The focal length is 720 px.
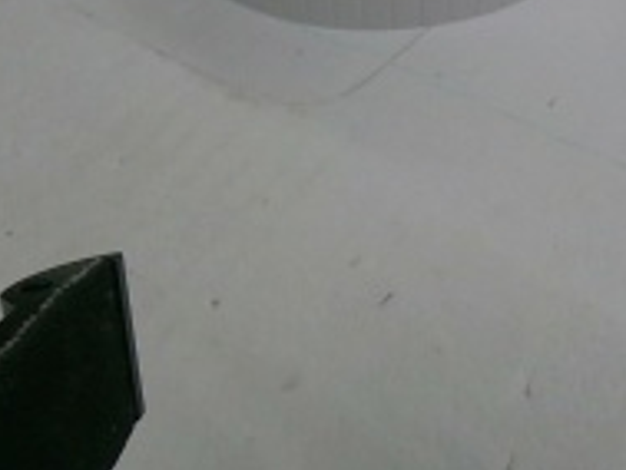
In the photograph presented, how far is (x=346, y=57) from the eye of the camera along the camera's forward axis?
244mm

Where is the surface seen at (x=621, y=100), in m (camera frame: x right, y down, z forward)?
(0.096, -0.042, 0.215)

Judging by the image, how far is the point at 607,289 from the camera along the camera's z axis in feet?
0.575

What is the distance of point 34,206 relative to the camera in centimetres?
22.0

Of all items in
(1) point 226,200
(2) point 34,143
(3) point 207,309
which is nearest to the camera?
(3) point 207,309

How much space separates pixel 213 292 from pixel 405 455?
67 mm

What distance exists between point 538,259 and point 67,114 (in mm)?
157

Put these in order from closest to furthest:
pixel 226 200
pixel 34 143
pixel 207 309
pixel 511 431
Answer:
pixel 511 431 < pixel 207 309 < pixel 226 200 < pixel 34 143

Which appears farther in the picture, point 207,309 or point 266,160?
point 266,160

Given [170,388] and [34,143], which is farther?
[34,143]

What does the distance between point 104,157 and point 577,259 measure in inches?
5.66

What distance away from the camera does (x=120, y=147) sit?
0.231m

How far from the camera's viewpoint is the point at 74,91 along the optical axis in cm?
25.1

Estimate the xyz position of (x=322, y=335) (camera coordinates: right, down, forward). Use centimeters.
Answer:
(0.3, 2.5, 18.0)

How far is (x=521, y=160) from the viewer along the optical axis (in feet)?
0.675

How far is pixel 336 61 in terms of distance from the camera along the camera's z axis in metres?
0.244

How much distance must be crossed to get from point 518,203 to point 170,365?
10.1 centimetres

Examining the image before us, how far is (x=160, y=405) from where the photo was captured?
0.174 meters

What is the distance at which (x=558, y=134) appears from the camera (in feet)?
0.690

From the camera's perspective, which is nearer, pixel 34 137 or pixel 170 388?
pixel 170 388

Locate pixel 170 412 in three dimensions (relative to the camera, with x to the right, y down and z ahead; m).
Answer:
(-0.033, 0.042, 0.173)
